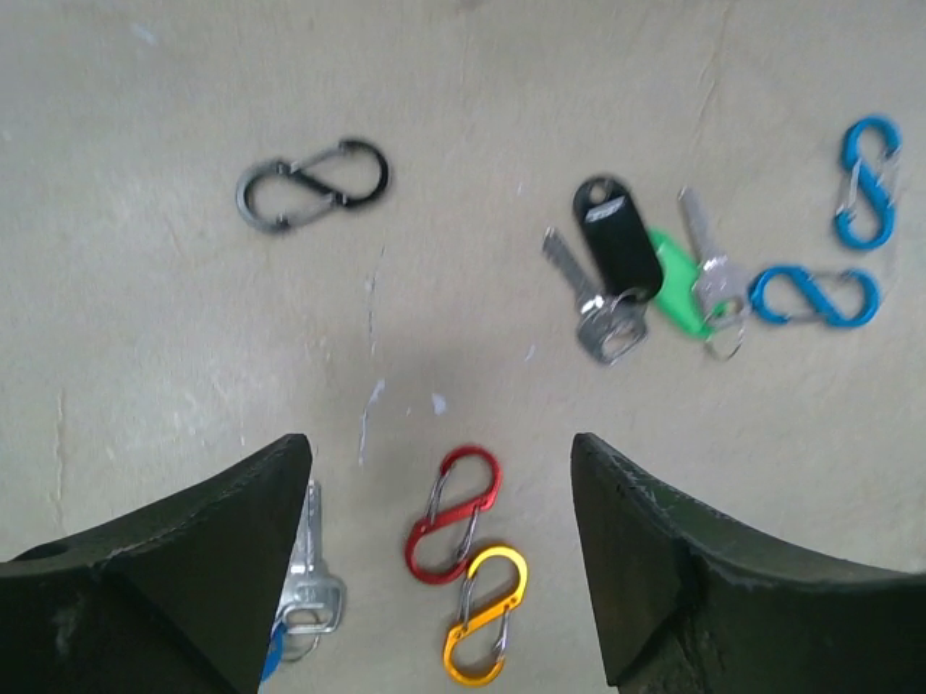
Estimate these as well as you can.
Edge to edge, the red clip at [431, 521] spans 0.019m.
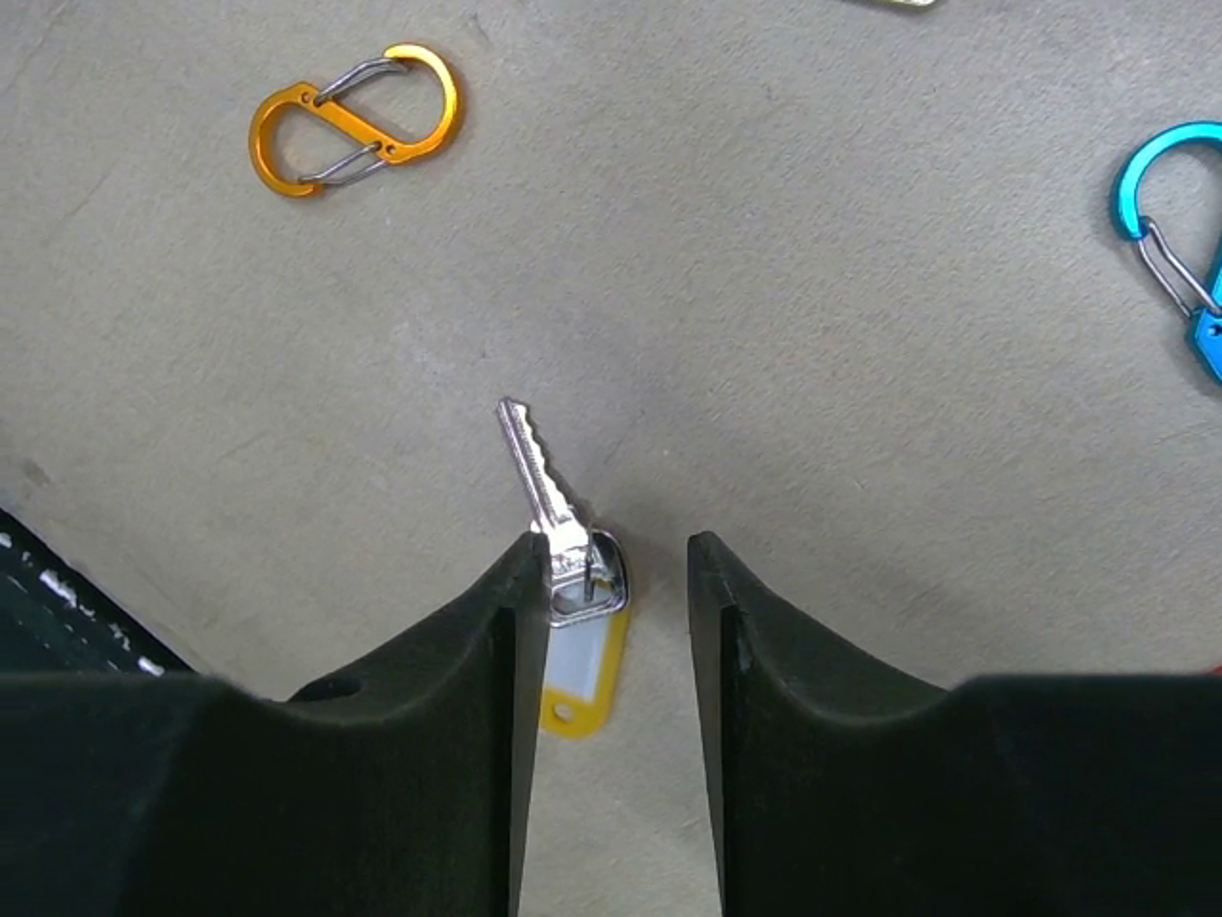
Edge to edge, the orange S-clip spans 0.020m.
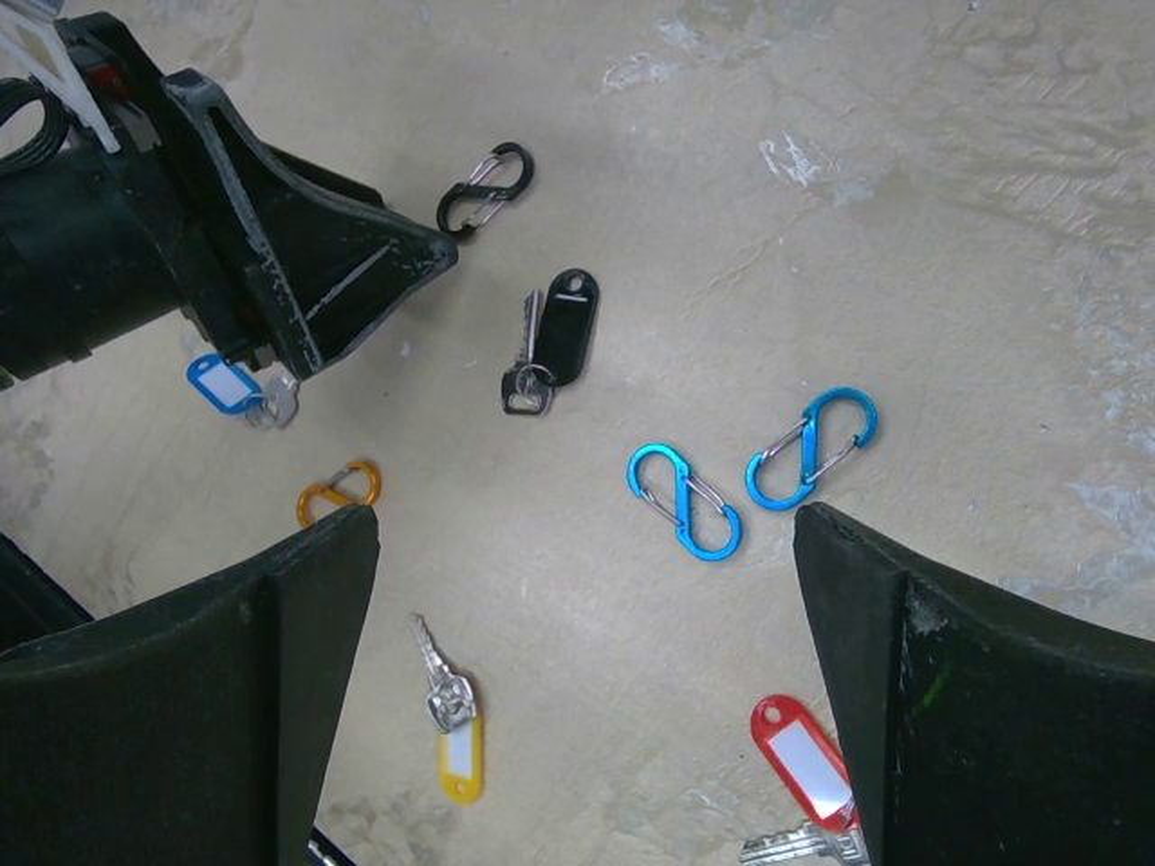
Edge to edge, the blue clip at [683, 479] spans 0.019m.
